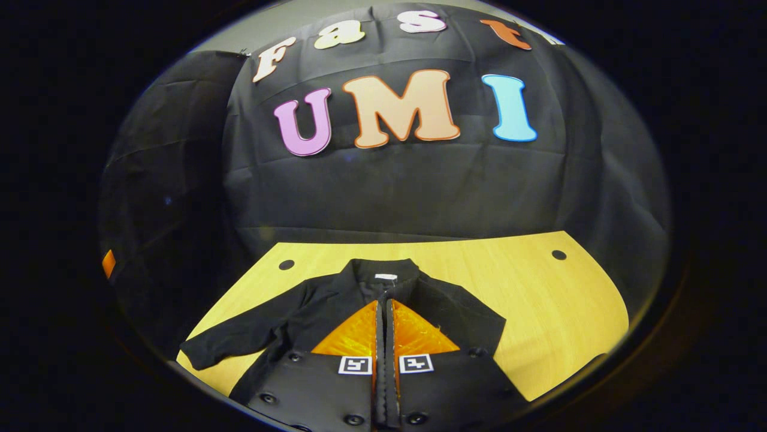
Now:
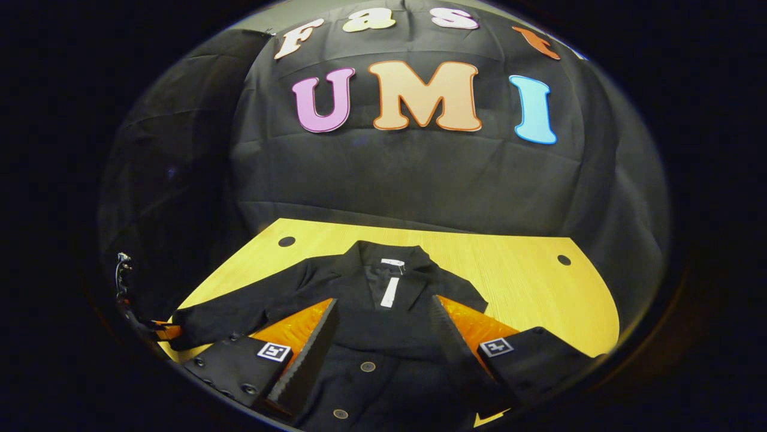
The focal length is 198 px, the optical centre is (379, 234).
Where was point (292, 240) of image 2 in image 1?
[291, 263]
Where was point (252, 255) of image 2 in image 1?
[255, 280]
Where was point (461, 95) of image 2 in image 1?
[436, 104]
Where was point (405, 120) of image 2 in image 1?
[385, 136]
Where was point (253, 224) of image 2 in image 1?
[254, 249]
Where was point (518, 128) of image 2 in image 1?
[496, 130]
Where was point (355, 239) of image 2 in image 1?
[349, 257]
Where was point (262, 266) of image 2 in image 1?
[265, 290]
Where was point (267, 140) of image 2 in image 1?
[257, 166]
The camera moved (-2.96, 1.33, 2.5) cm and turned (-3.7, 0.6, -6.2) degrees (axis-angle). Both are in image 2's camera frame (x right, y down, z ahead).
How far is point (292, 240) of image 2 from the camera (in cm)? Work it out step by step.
Match in image 1: (291, 263)
Lens distortion: too large to triangulate
Depth ≈ 56.7 cm
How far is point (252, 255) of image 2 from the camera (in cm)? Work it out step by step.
Match in image 1: (255, 280)
Lens distortion: too large to triangulate
Depth ≈ 48.0 cm
